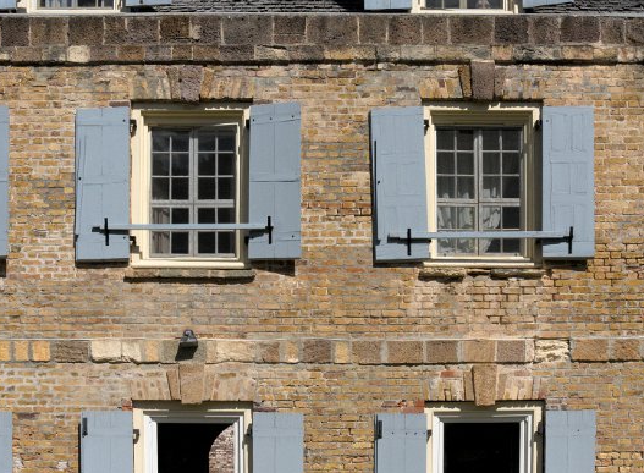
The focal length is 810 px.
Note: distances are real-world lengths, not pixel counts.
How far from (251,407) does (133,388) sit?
4.10ft

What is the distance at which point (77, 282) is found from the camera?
8690 millimetres

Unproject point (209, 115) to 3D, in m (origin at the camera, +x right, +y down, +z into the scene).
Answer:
(-1.21, -1.31, 8.80)

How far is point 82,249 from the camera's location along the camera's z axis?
8.61 meters

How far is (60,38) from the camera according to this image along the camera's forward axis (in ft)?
28.8

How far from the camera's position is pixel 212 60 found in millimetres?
8680

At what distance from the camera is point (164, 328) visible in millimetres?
8633

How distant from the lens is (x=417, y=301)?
8525 mm

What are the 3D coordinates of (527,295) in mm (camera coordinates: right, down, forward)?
(2185, 624, 8513)

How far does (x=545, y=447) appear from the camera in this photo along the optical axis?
8377mm

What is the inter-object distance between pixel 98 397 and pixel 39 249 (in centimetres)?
169

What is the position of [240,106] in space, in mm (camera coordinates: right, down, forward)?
(-875, -1392, 8745)

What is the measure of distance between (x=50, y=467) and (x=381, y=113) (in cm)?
512

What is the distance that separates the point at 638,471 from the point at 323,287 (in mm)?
3857

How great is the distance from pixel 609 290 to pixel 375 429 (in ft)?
9.45

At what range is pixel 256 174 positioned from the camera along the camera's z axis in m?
8.55

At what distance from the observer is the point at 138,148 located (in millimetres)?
8823

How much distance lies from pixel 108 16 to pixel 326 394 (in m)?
4.65
